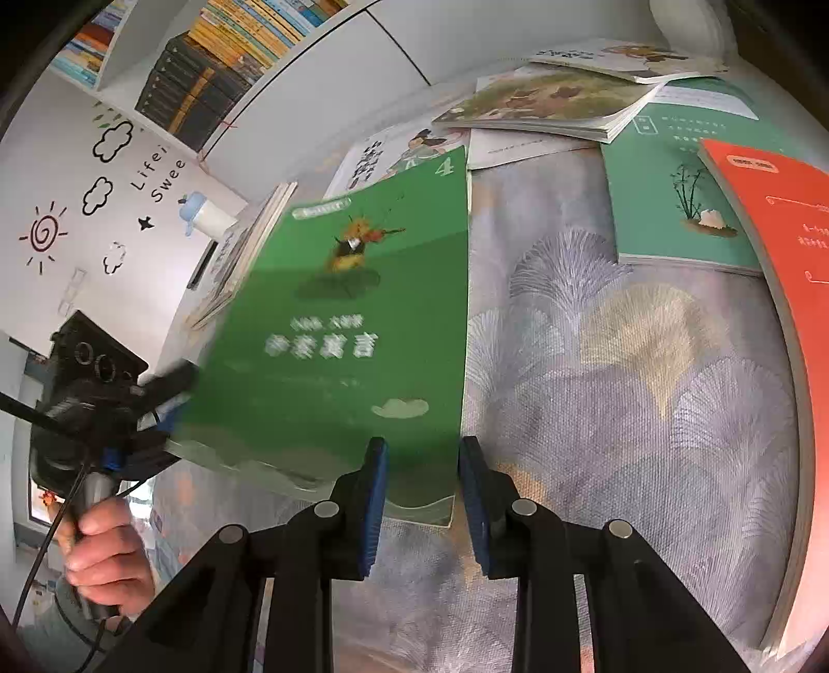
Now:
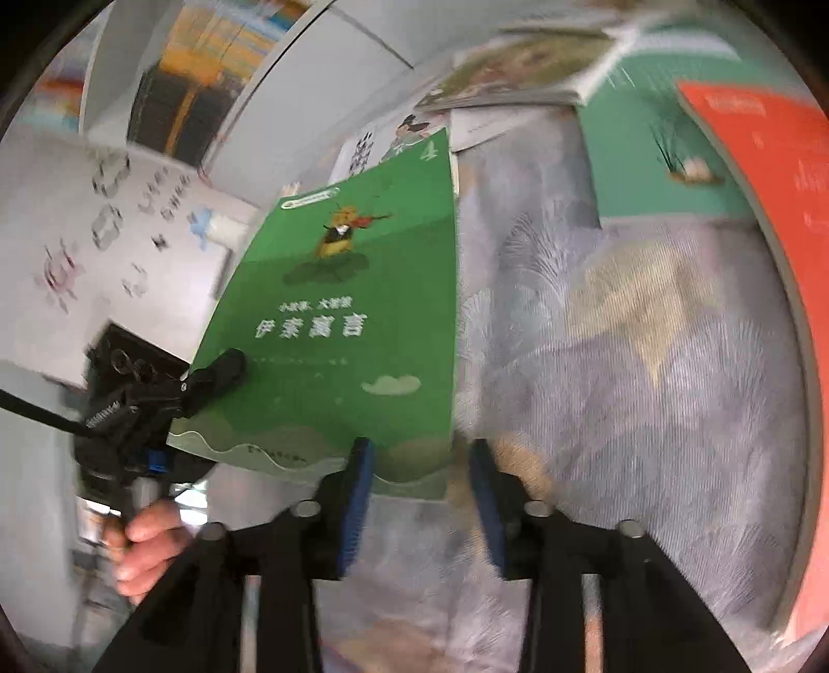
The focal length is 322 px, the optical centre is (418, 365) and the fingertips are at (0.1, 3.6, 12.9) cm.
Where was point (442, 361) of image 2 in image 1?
[451, 385]
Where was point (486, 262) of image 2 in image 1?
[498, 282]
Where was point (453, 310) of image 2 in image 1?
[464, 331]
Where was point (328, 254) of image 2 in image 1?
[339, 269]
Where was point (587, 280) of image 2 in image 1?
[601, 311]
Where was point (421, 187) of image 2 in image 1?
[434, 202]
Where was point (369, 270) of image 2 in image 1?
[380, 287]
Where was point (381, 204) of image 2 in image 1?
[392, 218]
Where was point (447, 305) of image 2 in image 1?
[457, 326]
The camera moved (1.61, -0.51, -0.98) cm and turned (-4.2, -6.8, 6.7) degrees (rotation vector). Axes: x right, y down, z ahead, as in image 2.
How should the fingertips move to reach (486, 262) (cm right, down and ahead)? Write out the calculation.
Same point in image 1: (498, 282)
Lens distortion: small
Corrected for the turn = (498, 282) rotated by (4.2, 6.8, -6.7) degrees = (530, 241)
Parallax in x = 530 - 486 = 44 px
Pixels from centre = 530 - 418 = 112 px
Depth = (focal length × move right - pixels from centre × move ahead) / parallax = (322 × 1.61 - 112 × (-0.98)) / 44 = (518.42 - (-109.76)) / 44 = 628.18 / 44 = 14.3 cm
Right of the camera ≈ 3.2 cm
Down from the camera ≈ -4.8 cm
From the fingertips = (right, down, depth) - fingertips = (3.2, -4.8, 14.3) - (0.1, 3.6, 12.9) = (3.1, -8.4, 1.4) cm
Between the fingers? no
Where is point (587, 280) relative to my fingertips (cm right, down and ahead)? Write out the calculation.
Same point in image 1: (601, 311)
Lens distortion: too large to triangulate
Estimated depth ≈ 11.1 cm
Right of the camera ≈ 6.7 cm
Down from the camera ≈ -3.4 cm
From the fingertips = (right, down, depth) - fingertips = (6.7, -3.4, 11.1) - (0.1, 3.6, 12.9) = (6.6, -7.0, -1.8) cm
Between the fingers? no
